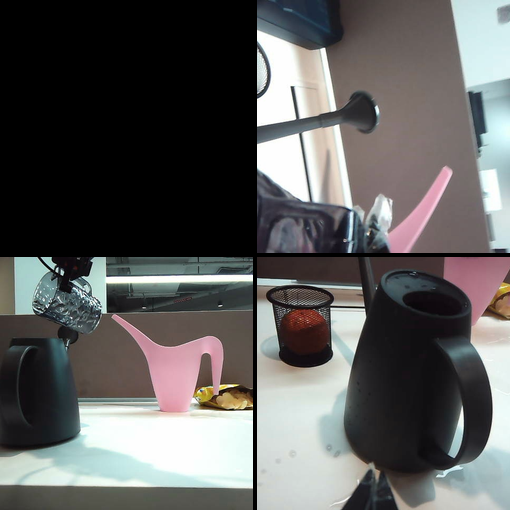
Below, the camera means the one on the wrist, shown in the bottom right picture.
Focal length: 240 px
Input: What is the fingertip distance to the kettle located at [404, 377] in inches?
Output: About 4.3 inches
Input: How far are the gripper fingertips from the orange ball located at [304, 325] in inches?
Output: About 11.7 inches
